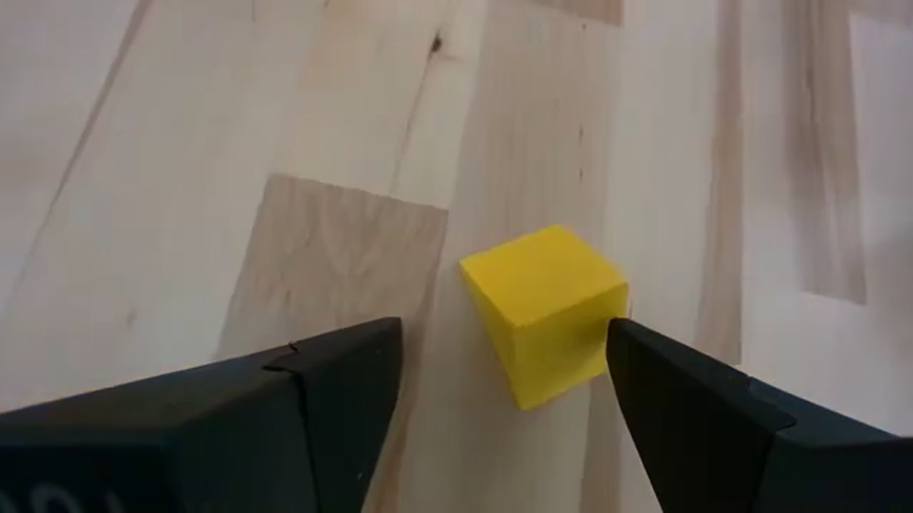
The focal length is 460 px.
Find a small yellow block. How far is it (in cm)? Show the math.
Pixel: (547, 287)
Edge pixels: (526, 235), (587, 380)
Size in pixels = sqrt((587 - 526)**2 + (380 - 235)**2) = 157 px
Physical size ~ 3.9 cm
Depth = focal length * physical size / size in pixels = 460 * 3.9 / 157 = 11.4 cm
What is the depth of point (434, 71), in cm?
12.9
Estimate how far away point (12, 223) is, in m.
0.101
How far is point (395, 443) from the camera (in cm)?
10.5
